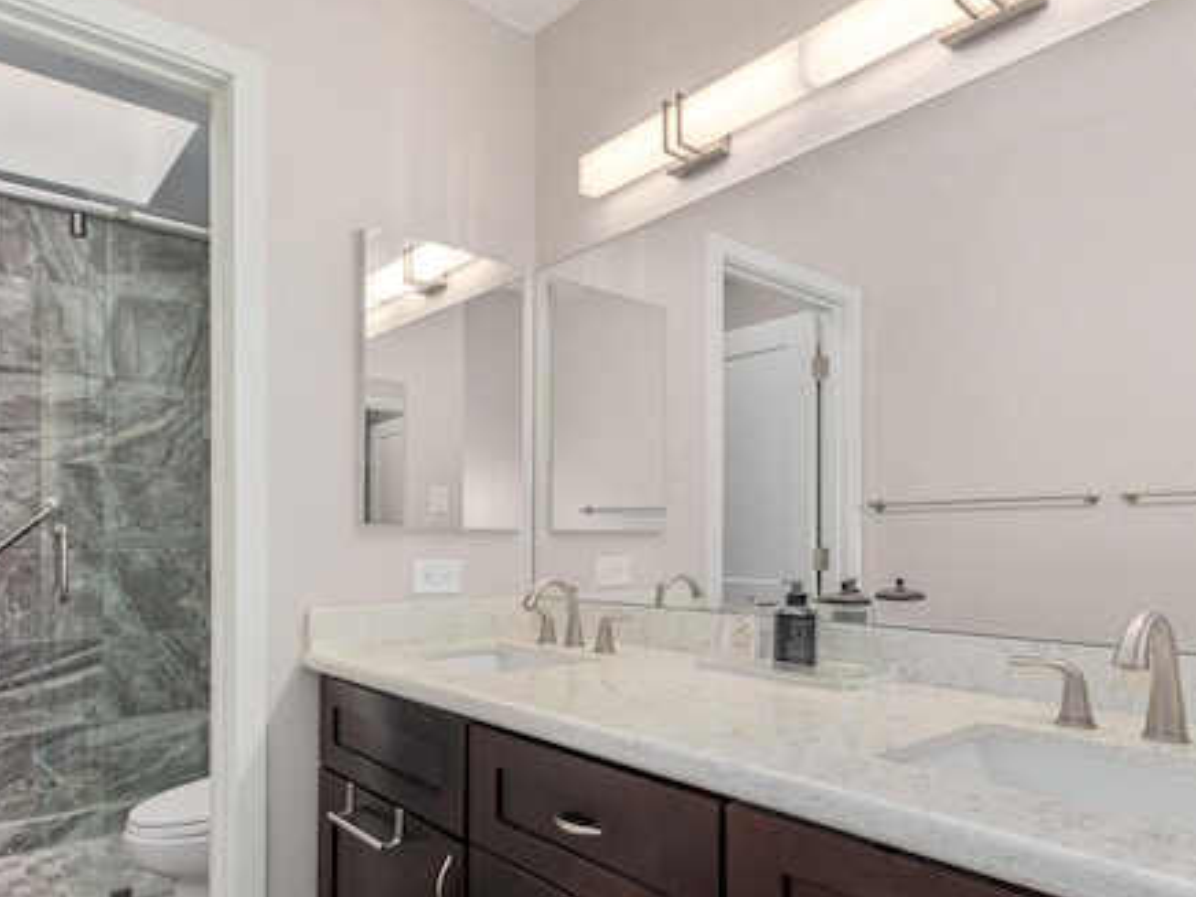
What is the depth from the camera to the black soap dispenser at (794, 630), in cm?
152.9
